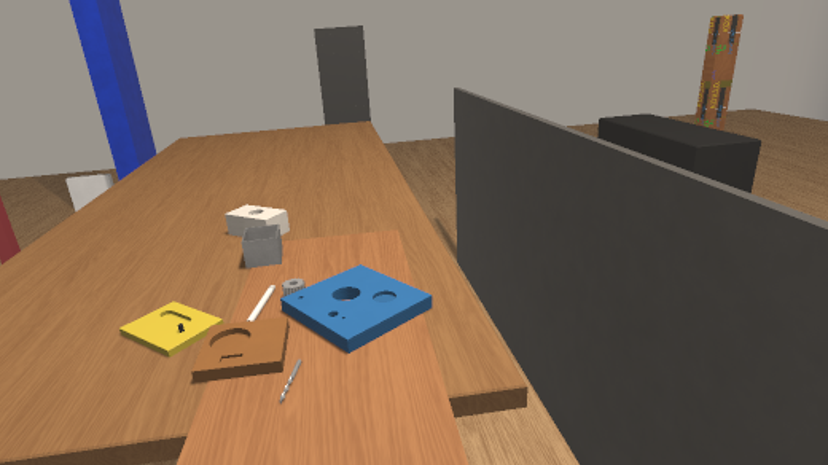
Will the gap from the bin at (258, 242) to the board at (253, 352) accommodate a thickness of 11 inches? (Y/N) N.
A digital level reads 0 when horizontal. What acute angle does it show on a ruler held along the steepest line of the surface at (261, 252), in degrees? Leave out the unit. 90
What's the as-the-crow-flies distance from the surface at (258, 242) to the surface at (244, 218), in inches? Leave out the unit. 6
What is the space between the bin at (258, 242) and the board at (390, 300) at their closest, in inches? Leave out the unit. 5
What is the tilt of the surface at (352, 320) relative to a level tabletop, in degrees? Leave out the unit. 0
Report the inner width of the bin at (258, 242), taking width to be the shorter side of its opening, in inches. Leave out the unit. 2
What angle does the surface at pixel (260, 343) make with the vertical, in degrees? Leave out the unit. 90
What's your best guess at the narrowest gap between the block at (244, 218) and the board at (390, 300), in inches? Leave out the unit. 9
